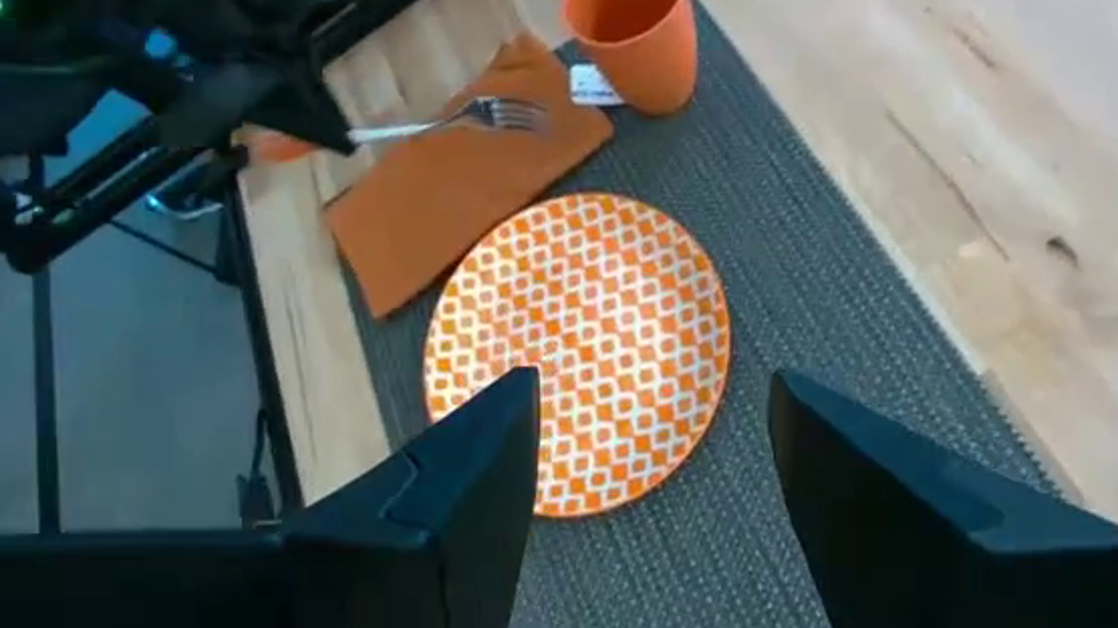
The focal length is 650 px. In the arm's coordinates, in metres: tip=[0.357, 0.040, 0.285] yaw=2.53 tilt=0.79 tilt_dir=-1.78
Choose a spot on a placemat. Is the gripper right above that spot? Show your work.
Placemat: at (679, 568)
Going straight down, the gripper lands at: (806, 487)
Gap right in the picture ~ -0.076 m
Gap up in the picture ~ -0.043 m
Picture right, in the arm's axes = (cos(yaw), sin(yaw)) = (cos(2.53), sin(2.53)) = (-0.819, 0.574)
Picture up, in the arm's axes = (-sin(yaw), cos(yaw)) = (-0.574, -0.819)
Move = gap right * picture right + gap up * picture up = -0.076 * (-0.819, 0.574) + (-0.043) * (-0.574, -0.819) = (0.087, -0.008) m
Target = tip + move = (0.357, 0.040) + (0.087, -0.008) = (0.444, 0.032) m
Length of the move = sqrt(0.087**2 + (-0.008)**2) = 0.087 m
Lined up (within 0.02 m)? 0.087 >= 0.02, so no
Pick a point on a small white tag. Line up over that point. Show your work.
Small white tag: at (585, 93)
Going straight down, the gripper lands at: (806, 487)
Gap right in the picture ~ -0.129 m
Gap up in the picture ~ 0.290 m
Picture right, in the arm's axes = (cos(yaw), sin(yaw)) = (cos(2.53), sin(2.53)) = (-0.819, 0.574)
Picture up, in the arm's axes = (-sin(yaw), cos(yaw)) = (-0.574, -0.819)
Move = gap right * picture right + gap up * picture up = -0.129 * (-0.819, 0.574) + 0.290 * (-0.574, -0.819) = (-0.061, -0.312) m
Target = tip + move = (0.357, 0.040) + (-0.061, -0.312) = (0.296, -0.272) m
Length of the move = sqrt((-0.061)**2 + (-0.312)**2) = 0.318 m
Lined up to begin with (within 0.02 m)? 0.318 >= 0.02, so no
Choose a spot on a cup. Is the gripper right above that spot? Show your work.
Cup: at (629, 15)
Going straight down, the gripper lands at: (806, 487)
Gap right in the picture ~ -0.077 m
Gap up in the picture ~ 0.309 m
Picture right, in the arm's axes = (cos(yaw), sin(yaw)) = (cos(2.53), sin(2.53)) = (-0.819, 0.574)
Picture up, in the arm's axes = (-sin(yaw), cos(yaw)) = (-0.574, -0.819)
Move = gap right * picture right + gap up * picture up = -0.077 * (-0.819, 0.574) + 0.309 * (-0.574, -0.819) = (-0.114, -0.297) m
Target = tip + move = (0.357, 0.040) + (-0.114, -0.297) = (0.243, -0.257) m
Length of the move = sqrt((-0.114)**2 + (-0.297)**2) = 0.318 m
Lined up (within 0.02 m)? 0.318 >= 0.02, so no
